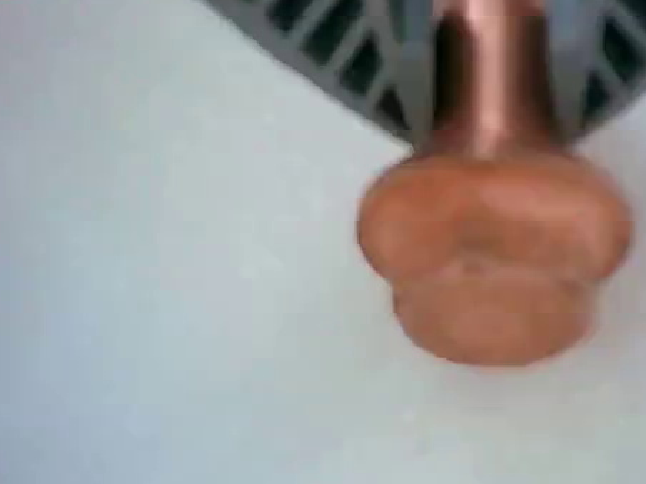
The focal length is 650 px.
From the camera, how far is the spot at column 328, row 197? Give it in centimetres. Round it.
12 cm

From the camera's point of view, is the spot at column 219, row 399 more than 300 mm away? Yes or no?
No

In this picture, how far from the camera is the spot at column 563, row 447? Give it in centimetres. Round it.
15 cm

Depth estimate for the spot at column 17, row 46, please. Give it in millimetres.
101 mm

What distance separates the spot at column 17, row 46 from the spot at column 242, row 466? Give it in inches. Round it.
4 in

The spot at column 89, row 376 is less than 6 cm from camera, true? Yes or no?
No

